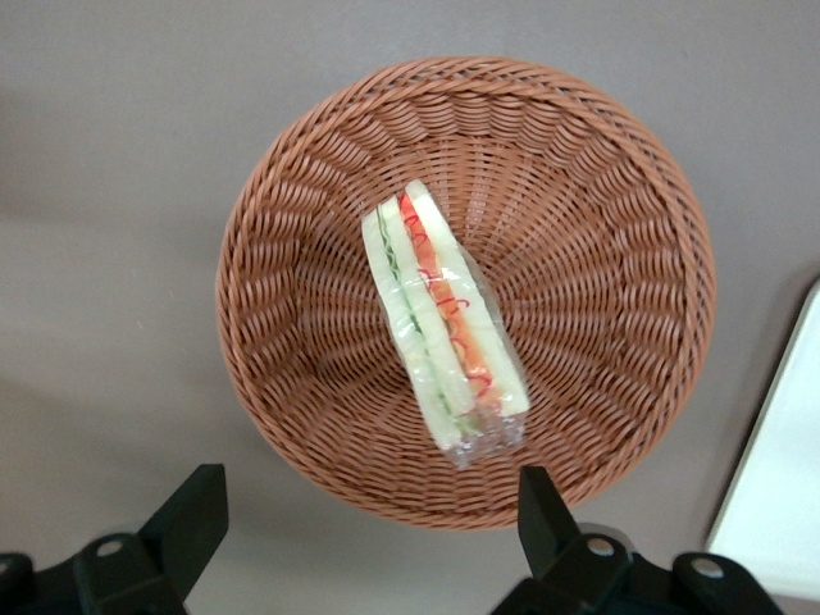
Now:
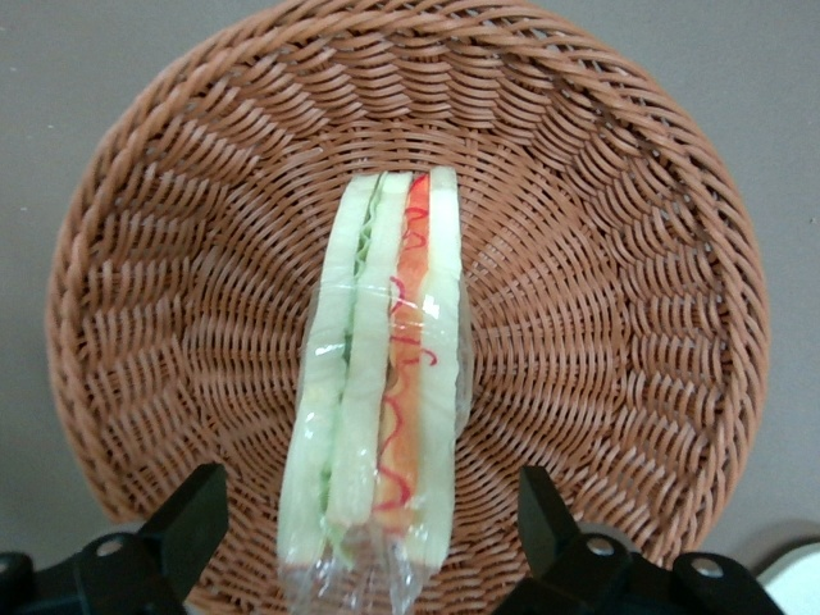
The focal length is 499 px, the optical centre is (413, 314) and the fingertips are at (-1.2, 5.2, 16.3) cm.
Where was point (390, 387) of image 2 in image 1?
[451, 332]
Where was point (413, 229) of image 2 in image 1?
[415, 232]
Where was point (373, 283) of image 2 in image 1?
[410, 279]
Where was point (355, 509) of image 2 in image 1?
[465, 403]
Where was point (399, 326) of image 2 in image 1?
[437, 295]
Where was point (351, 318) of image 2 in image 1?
[409, 306]
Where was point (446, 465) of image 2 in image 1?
[502, 356]
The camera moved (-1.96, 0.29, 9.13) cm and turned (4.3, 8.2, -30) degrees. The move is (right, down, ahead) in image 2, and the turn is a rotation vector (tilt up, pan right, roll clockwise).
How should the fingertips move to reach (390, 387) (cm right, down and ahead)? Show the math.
Same point in image 1: (451, 332)
Lens distortion: small
Without the rotation = (451, 332) rotated by (-4.3, -8.2, 30) degrees = (359, 366)
Parallax in x = 359 - 390 = -31 px
Pixels from centre = 359 - 413 = -54 px
Depth = (focal length * move right - pixels from centre * move ahead) / parallax = (499 * (-1.96) - (-54) * 9.13) / (-31) = (-978.04 - (-493.02)) / (-31) = -485.02 / (-31) = 15.6 cm
Right of the camera = (x - centre x) * depth / focal length = (390 - 413) * 15.6 / 499 = -0.7 cm
Down from the camera = (y - centre y) * depth / focal length = (387 - 314) * 15.6 / 499 = 2.3 cm
Offset = (right, down, depth) - fingertips = (-0.7, 2.3, 15.6) - (-1.2, 5.2, 16.3) = (0.5, -2.9, -0.7) cm
Between the fingers? no
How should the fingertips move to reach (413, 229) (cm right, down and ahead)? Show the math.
Same point in image 1: (415, 232)
Lens distortion: small
Without the rotation = (415, 232) rotated by (-4.3, -8.2, 30) degrees = (378, 262)
Parallax in x = 378 - 413 = -35 px
Pixels from centre = 378 - 413 = -35 px
Depth = (focal length * move right - pixels from centre * move ahead) / parallax = (499 * (-1.96) - (-35) * 9.13) / (-35) = (-978.04 - (-319.55)) / (-35) = -658.49 / (-35) = 18.8 cm
Right of the camera = (x - centre x) * depth / focal length = (413 - 413) * 18.8 / 499 = 0.0 cm
Down from the camera = (y - centre y) * depth / focal length = (229 - 314) * 18.8 / 499 = -3.2 cm
Offset = (right, down, depth) - fingertips = (0.0, -3.2, 18.8) - (-1.2, 5.2, 16.3) = (1.2, -8.4, 2.5) cm
Between the fingers? no
